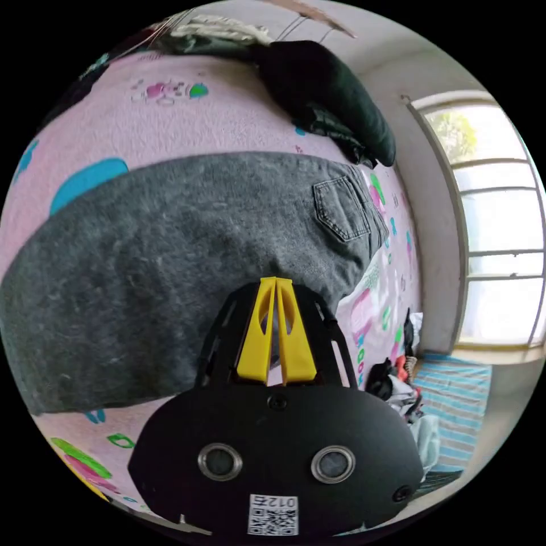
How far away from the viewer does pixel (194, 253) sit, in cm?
about 13.3 centimetres
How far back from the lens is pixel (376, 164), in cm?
about 42.4 centimetres
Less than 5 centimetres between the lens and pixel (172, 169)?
no
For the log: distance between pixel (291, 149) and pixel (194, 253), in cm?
about 24.4 centimetres
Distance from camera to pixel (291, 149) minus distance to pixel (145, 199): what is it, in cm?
about 11.8 centimetres
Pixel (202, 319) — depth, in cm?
about 13.5 centimetres
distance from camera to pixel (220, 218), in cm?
about 14.8 centimetres
